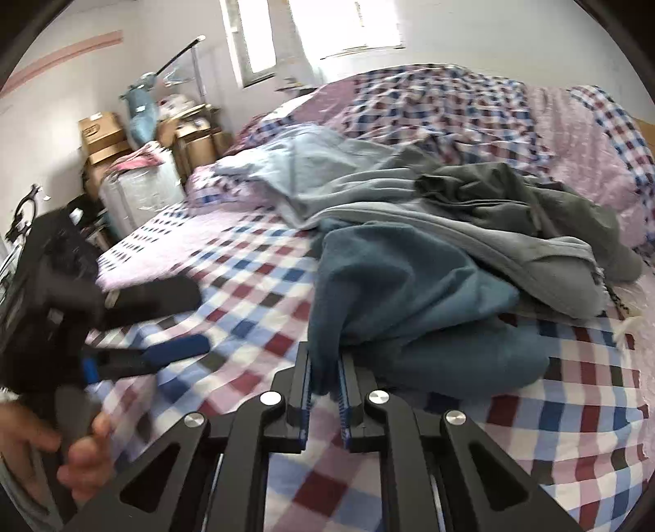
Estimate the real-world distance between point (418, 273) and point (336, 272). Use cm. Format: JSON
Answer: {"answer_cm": 4.9}
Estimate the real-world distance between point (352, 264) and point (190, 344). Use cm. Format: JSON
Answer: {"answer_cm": 14.3}
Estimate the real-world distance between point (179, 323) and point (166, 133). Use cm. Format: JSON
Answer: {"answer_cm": 140.5}
